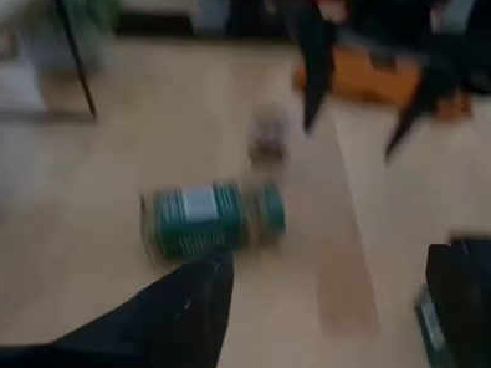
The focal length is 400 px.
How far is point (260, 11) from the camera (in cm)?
59.7
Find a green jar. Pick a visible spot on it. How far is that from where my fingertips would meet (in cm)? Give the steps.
Where the fingertips would meet: at (332, 263), depth ≈ 11.0 cm
Green jar: at (221, 214), depth ≈ 30.0 cm
Ahead = object depth − fingertip depth = 30.0 − 11.0 = 19.0 cm
Right of the fingertips ≈ -6.4 cm
Down from the fingertips ≈ -0.3 cm
Total distance = √(ahead² + right² + down²) = √(19.0² + (-6.4)² + (-0.3)²) = 20.1 cm
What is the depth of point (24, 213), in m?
0.34
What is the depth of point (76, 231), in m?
0.33
